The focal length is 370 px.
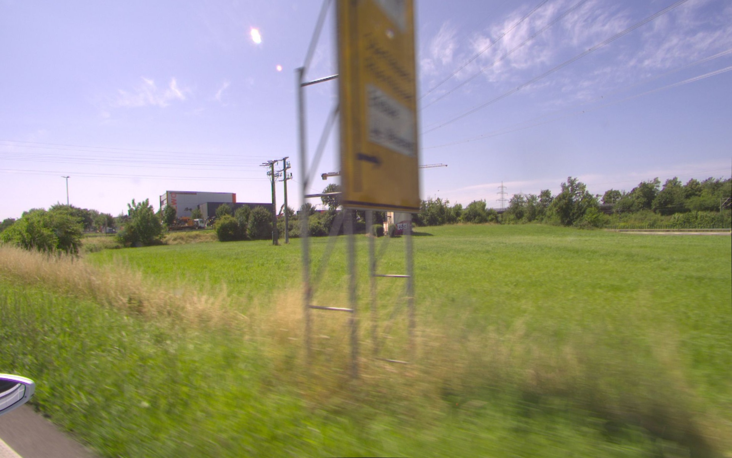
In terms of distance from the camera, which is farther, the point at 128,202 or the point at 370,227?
the point at 128,202

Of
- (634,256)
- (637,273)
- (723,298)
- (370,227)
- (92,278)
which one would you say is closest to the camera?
(370,227)

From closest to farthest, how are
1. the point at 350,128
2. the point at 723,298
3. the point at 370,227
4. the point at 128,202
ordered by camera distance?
the point at 350,128
the point at 370,227
the point at 723,298
the point at 128,202

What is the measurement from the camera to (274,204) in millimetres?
63826

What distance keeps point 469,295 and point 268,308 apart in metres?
7.95

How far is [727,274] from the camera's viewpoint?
18076 mm

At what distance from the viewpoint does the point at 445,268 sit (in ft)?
73.1

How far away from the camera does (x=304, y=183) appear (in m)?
3.45

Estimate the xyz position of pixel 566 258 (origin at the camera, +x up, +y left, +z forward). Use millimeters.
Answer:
(-1549, -14359, 26823)

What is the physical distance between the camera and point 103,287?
739 cm

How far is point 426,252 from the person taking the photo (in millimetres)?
36498

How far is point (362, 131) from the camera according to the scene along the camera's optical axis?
3.38 meters

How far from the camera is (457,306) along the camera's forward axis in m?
12.5

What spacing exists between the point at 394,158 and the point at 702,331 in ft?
32.7

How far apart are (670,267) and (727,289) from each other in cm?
730

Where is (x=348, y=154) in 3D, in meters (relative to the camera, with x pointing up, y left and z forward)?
(0.66, 0.15, 3.15)

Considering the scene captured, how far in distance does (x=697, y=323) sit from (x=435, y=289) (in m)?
8.87

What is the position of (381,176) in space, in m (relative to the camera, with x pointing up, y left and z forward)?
(0.57, -0.15, 3.71)

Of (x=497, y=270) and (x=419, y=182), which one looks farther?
(x=497, y=270)

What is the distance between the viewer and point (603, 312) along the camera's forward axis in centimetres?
1095

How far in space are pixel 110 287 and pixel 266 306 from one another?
5.84 metres

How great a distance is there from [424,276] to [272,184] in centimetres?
4906

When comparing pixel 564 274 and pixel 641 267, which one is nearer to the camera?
pixel 564 274
